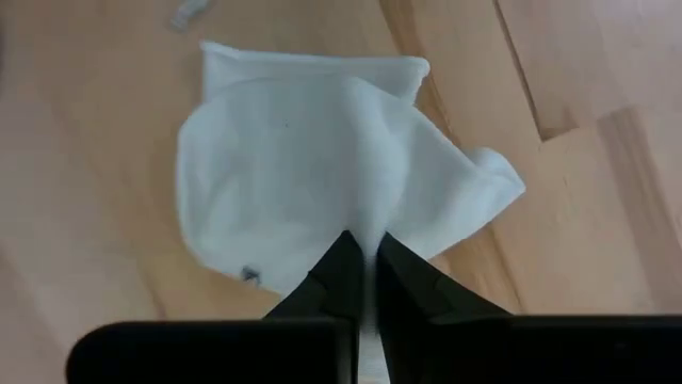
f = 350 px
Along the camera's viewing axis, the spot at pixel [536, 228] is 15cm out.
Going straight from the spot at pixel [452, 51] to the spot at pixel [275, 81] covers 7cm.
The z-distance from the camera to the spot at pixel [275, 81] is 13cm.
